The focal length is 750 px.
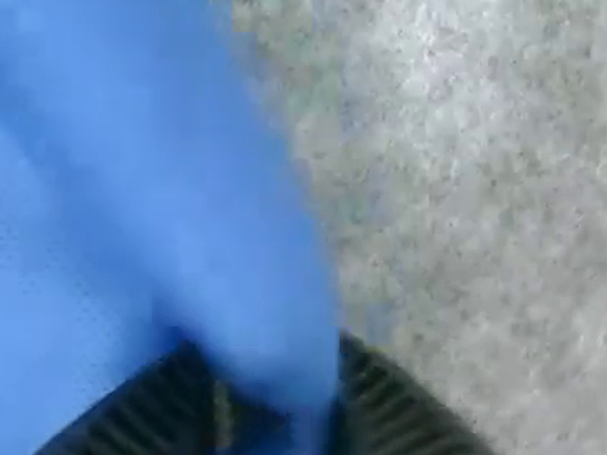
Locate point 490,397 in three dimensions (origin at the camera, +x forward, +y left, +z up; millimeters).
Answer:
(166, -41, -37)

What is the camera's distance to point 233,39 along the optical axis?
144 millimetres

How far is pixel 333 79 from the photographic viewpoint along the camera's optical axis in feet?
0.493

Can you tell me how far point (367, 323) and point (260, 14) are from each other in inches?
2.60

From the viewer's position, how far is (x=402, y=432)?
0.100 m

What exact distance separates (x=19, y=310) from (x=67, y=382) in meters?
0.015

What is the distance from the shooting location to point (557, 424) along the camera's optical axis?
0.172 meters

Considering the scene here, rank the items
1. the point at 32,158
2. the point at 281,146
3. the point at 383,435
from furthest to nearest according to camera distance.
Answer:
the point at 281,146 > the point at 32,158 > the point at 383,435

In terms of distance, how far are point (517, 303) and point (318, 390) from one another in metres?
0.067

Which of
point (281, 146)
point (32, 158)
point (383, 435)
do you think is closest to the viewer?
point (383, 435)

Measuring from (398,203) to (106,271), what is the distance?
0.061m

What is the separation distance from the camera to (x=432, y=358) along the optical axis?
16.2cm

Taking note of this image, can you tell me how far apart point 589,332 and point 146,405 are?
109mm

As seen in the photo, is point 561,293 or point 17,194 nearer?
point 17,194

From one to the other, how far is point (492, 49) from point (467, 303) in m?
0.054

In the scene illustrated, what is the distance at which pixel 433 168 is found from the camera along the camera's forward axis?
0.518 ft

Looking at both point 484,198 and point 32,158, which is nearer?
point 32,158

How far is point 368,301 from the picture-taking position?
6.18 inches

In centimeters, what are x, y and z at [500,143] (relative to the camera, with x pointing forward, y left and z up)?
(16.1, -4.2, 1.8)

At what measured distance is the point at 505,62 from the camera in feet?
0.524

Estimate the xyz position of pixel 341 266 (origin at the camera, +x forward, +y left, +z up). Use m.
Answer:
(0.155, -0.008, -0.008)

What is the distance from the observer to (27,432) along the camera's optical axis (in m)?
0.133

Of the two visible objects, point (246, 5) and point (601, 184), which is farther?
point (601, 184)
